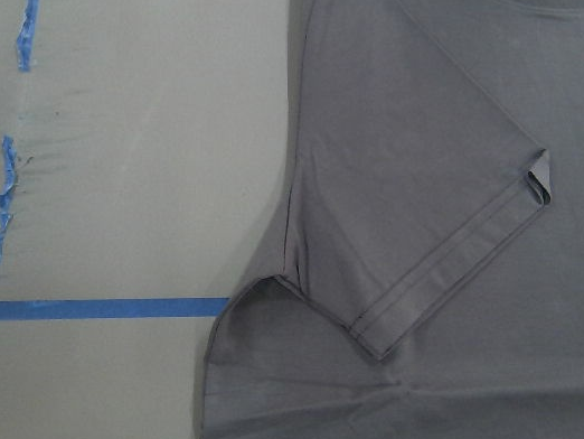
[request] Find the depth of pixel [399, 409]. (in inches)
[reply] 11 in.
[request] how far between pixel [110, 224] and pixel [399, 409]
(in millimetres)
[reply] 187 mm.
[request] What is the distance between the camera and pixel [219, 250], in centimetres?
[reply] 29 cm.
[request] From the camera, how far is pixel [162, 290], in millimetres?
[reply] 283 mm.
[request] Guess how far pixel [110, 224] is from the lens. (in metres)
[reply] 0.29 m.
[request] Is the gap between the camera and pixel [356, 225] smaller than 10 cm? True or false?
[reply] False.
